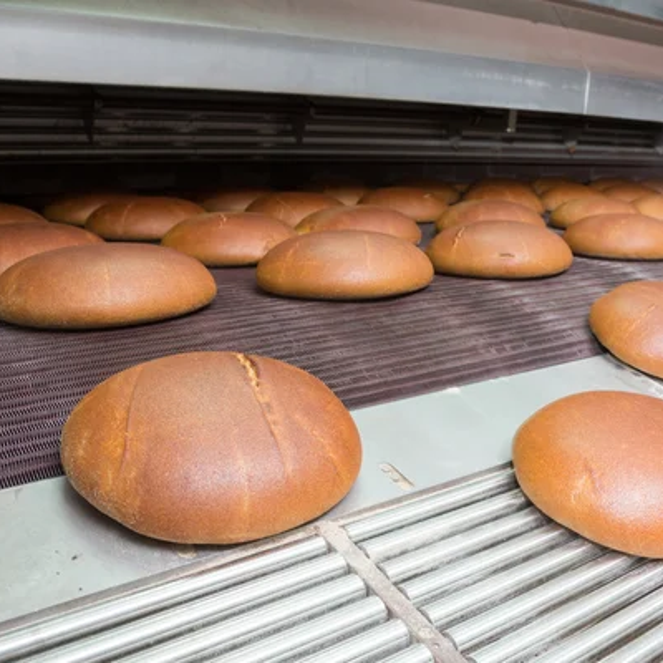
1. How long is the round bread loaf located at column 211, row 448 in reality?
Roughly 8.5 inches.
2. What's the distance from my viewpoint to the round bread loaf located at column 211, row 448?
Roughly 23.3 inches.
